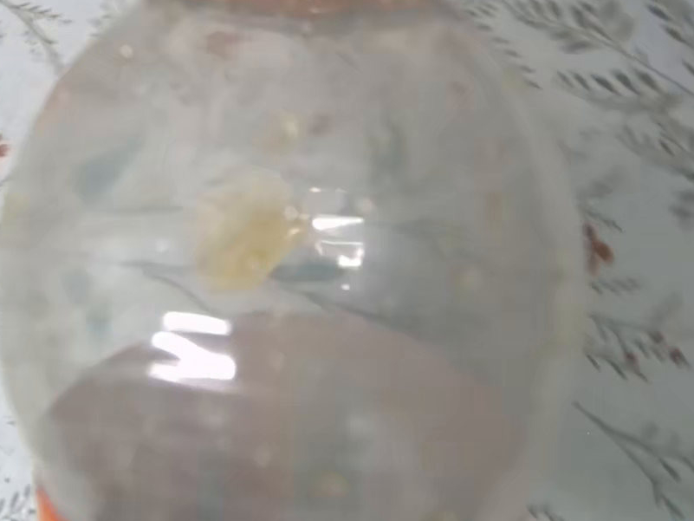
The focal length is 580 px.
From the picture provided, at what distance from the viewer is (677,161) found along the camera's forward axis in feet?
0.658

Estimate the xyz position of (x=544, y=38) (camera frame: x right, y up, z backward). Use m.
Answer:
(0.066, 0.071, -0.202)

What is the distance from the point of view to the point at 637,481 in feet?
0.623

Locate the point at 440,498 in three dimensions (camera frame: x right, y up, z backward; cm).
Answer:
(0.9, -2.3, -6.5)

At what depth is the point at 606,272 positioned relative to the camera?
0.195 metres

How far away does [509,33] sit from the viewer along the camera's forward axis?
7.91 inches

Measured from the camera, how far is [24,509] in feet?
0.575

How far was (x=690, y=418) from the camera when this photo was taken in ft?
0.633

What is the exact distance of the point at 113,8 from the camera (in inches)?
7.51

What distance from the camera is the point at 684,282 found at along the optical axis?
197 mm

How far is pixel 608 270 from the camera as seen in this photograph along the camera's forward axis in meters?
0.195

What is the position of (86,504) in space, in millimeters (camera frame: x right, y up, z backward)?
(-26, -22, -57)
